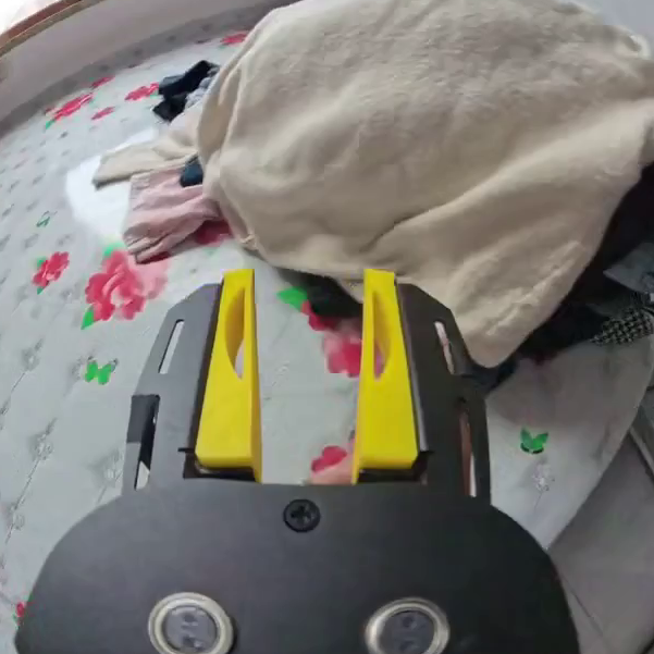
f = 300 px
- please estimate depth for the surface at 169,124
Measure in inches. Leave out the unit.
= 23.7
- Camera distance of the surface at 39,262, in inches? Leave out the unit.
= 16.6
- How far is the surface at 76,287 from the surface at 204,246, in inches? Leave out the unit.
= 9.5
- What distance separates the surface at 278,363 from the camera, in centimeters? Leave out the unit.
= 36.5
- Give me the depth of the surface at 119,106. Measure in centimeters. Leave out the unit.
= 68.9
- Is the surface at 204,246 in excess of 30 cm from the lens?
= yes
